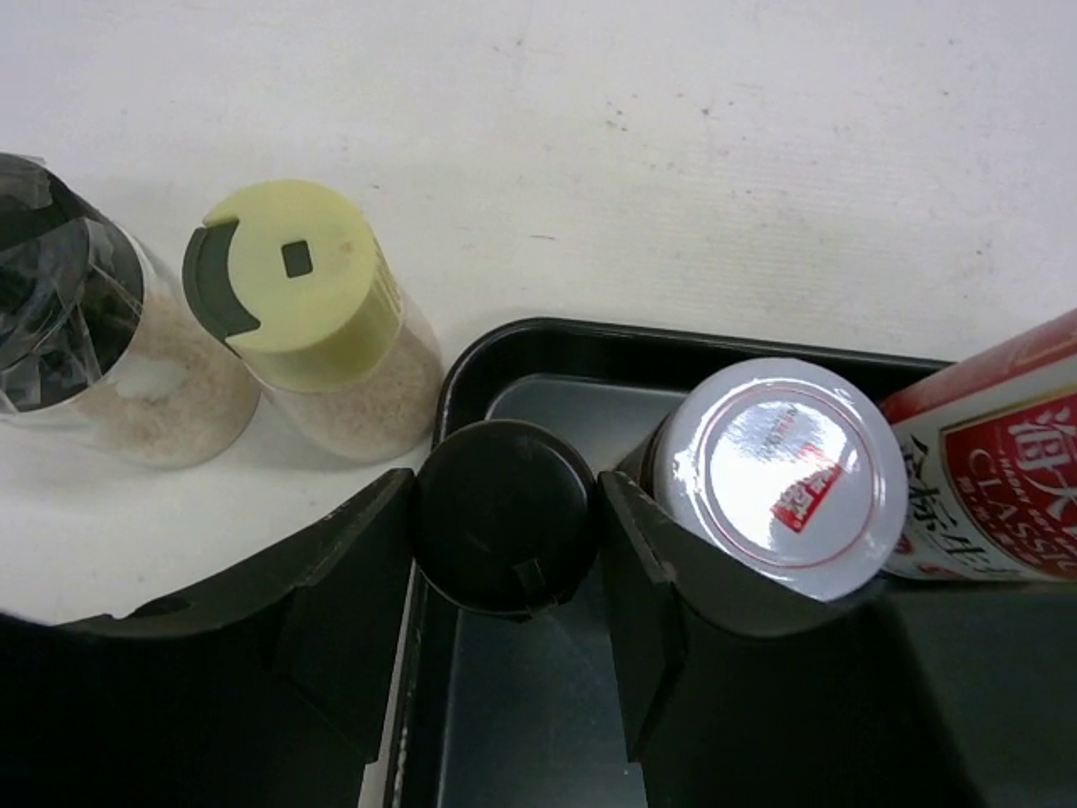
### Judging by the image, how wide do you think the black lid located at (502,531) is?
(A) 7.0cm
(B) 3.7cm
(B) 3.7cm

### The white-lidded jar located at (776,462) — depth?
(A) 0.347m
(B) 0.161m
(B) 0.161m

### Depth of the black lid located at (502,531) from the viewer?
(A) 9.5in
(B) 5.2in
(B) 5.2in

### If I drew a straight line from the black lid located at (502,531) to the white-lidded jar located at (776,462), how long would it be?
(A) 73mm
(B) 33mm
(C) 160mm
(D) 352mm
(A) 73mm

